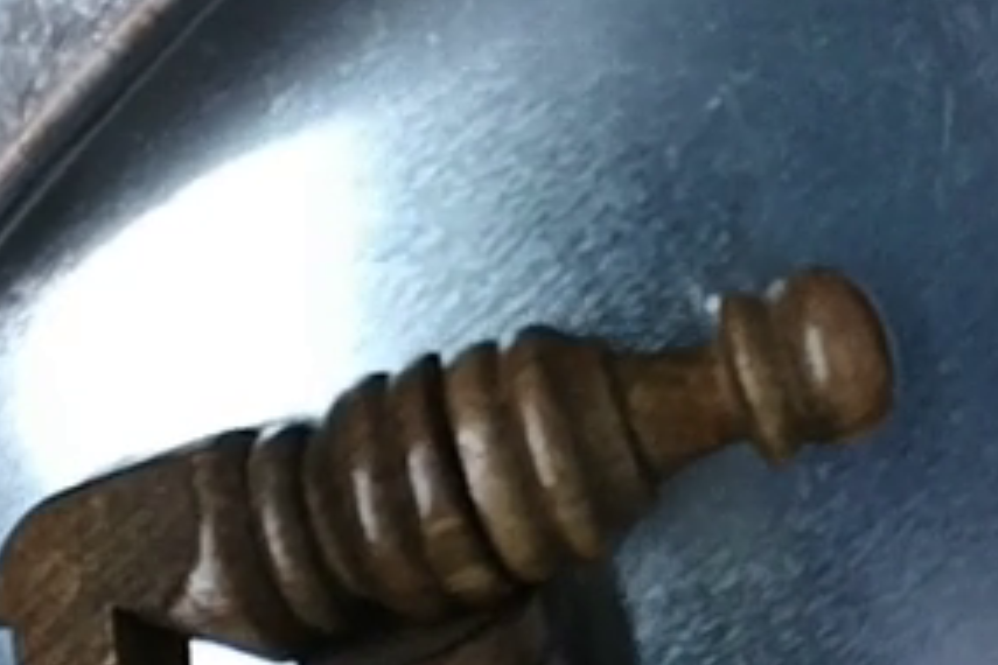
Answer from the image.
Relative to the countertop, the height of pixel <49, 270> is 0.0 inches.
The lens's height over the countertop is 3.4 inches.
